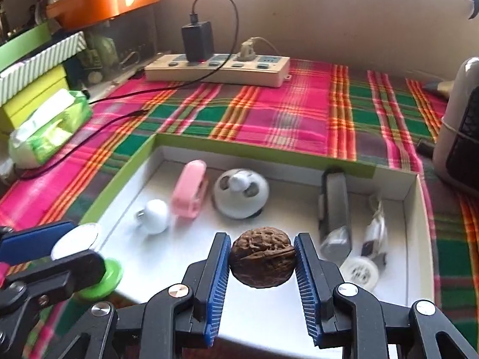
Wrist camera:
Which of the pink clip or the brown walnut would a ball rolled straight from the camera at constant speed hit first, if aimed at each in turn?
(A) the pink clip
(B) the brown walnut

(B)

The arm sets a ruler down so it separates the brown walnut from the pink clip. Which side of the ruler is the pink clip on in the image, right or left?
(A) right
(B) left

(B)

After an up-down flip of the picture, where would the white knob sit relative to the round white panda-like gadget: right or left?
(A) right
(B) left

(B)

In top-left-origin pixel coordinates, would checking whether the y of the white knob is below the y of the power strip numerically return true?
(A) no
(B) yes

(A)

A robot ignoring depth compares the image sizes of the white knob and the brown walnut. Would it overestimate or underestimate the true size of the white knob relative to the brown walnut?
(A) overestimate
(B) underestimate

(B)

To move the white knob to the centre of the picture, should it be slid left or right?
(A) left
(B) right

(B)

